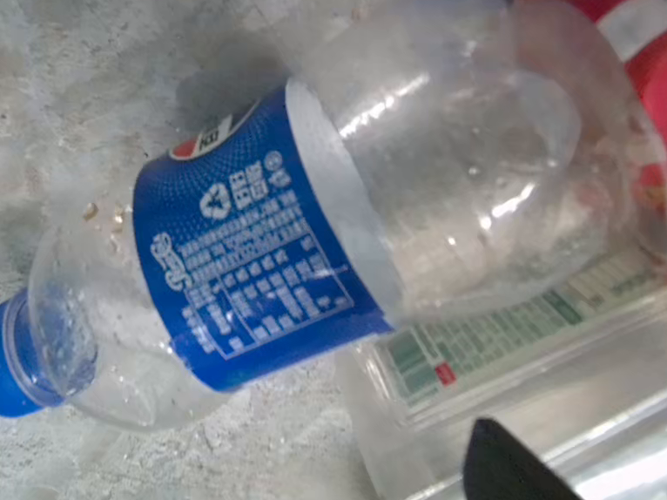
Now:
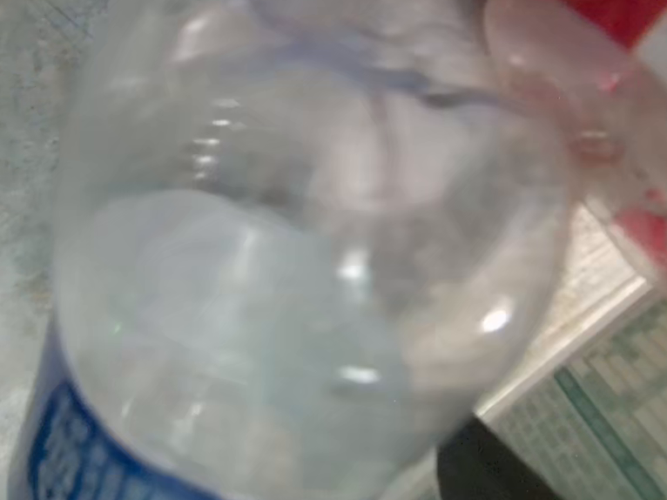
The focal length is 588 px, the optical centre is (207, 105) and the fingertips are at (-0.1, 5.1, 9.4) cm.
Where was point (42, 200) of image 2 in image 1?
[155, 76]
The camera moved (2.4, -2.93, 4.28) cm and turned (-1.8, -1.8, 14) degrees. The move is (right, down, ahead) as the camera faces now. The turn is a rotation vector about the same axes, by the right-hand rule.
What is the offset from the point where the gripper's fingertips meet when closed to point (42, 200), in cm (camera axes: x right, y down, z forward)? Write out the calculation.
Same point in image 1: (155, 76)
Lens distortion: small
Corrected for the turn = (155, 76) rotated by (1.8, 1.8, -14) degrees = (166, 69)
Disparity in y = 69 - 200 = -131 px
Pixels from centre = 69 - 105 = -36 px
Depth = (focal length × move down - pixels from centre × move ahead) / disparity = (588 × (-2.93) - (-36) × 4.28) / (-131) = (-1722.84 - (-154.08)) / (-131) = -1568.76 / (-131) = 12.0 cm
Right of the camera = (x - centre x) × depth / focal length = (42 - 207) × 12.0 / 588 = -3.4 cm
Down from the camera = (y - centre y) × depth / focal length = (200 - 105) × 12.0 / 588 = 1.9 cm
Offset = (right, down, depth) - fingertips = (-3.4, 1.9, 12.0) - (-0.1, 5.1, 9.4) = (-3.3, -3.2, 2.6) cm
Is that point where the fingertips would close? no
